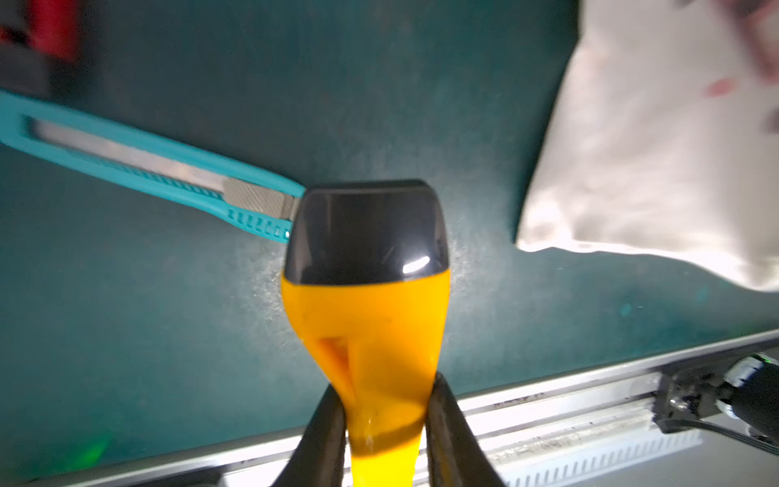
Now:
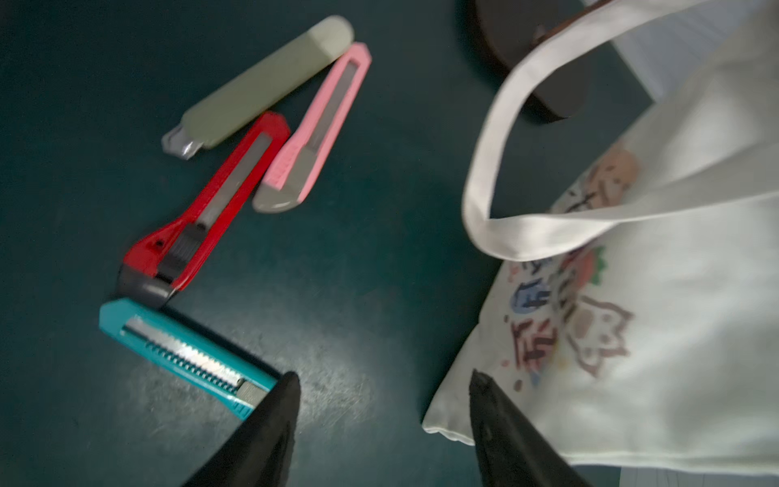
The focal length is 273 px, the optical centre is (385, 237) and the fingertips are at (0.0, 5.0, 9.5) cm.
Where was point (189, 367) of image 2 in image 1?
[144, 173]
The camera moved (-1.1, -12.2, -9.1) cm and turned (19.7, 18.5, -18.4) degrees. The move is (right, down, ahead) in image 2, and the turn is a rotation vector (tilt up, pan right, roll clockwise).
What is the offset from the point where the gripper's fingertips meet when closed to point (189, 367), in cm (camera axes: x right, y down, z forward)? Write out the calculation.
Same point in image 1: (144, 173)
Lens distortion: small
Without the rotation = (144, 173) rotated by (-19.7, -18.5, 18.4) degrees = (-9, 147)
Shift in y = 147 − 367 = -220 px
Pixels from centre = 147 − 237 = -90 px
Depth = (focal length × move down − pixels from centre × move ahead) ÷ shift = (273 × (-12.2) − (-90) × (-9.1)) ÷ (-220) = (-3330.6 − 819) ÷ (-220) = -4149.6 ÷ (-220) = 18.9 cm
Right of the camera ≈ -13.6 cm
Down from the camera ≈ 8.5 cm
Offset = (right, down, depth) − fingertips = (-13.6, 8.5, 18.9) − (0.0, 5.0, 9.5) = (-13.6, 3.5, 9.4) cm
Is that point where the fingertips would close? no
